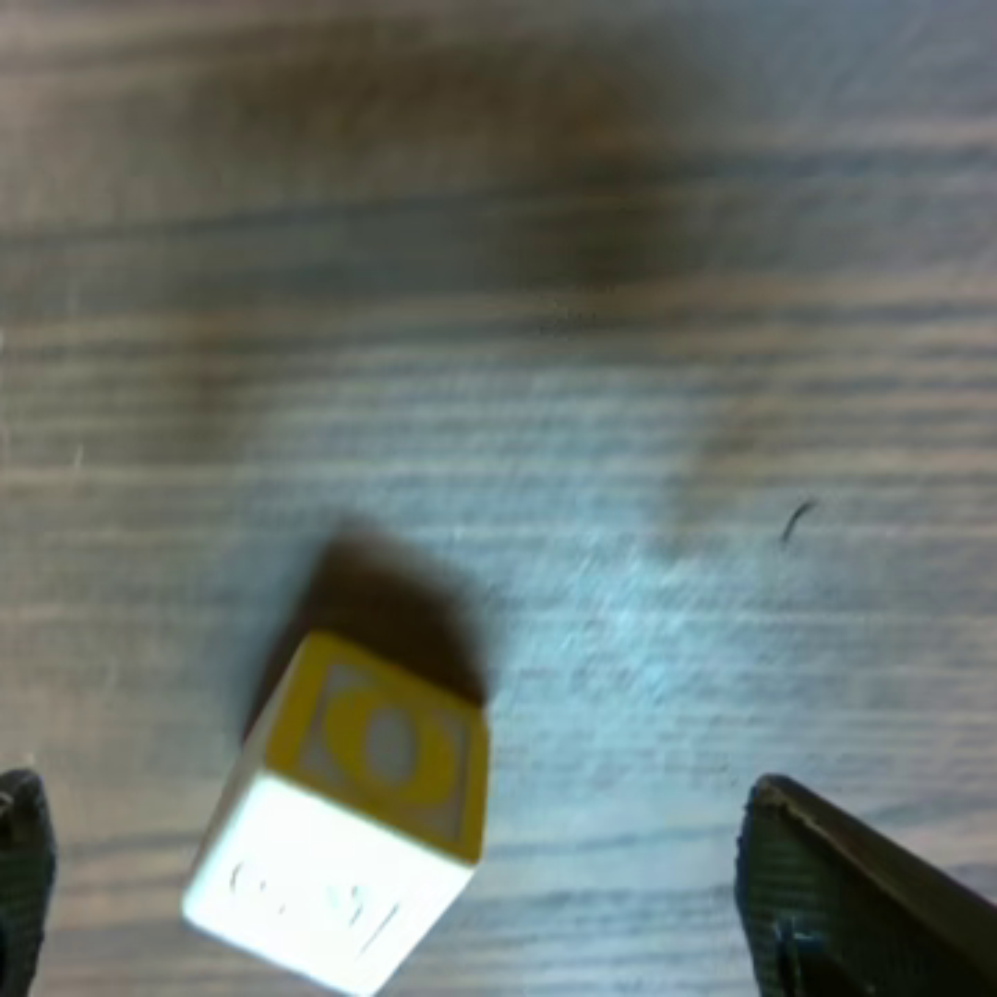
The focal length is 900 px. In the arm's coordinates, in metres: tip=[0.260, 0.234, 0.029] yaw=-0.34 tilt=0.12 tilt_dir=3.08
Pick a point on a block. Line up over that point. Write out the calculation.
Block: pixel (347, 832)
Going straight down, the gripper lands at: (422, 625)
Gap right in the image ≈ -0.006 m
Gap up in the image ≈ -0.010 m
Image right, in the arm's axes = (cos(yaw), sin(yaw)) = (cos(-0.34), sin(-0.34)) = (0.943, -0.333)
Image up, in the arm's axes = (-sin(yaw), cos(yaw)) = (0.333, 0.943)
Move = gap right * image right + gap up * image up = -0.006 * (0.943, -0.333) + (-0.010) * (0.333, 0.943) = (-0.009, -0.007) m
Goal = tip + move = (0.260, 0.234) + (-0.009, -0.007) = (0.251, 0.227) m
Length of the move = sqrt((-0.009)^2 + (-0.007)^2) = 0.011 m
Lined up before the move (within 0.02 m)? 0.011 < 0.02, so yes
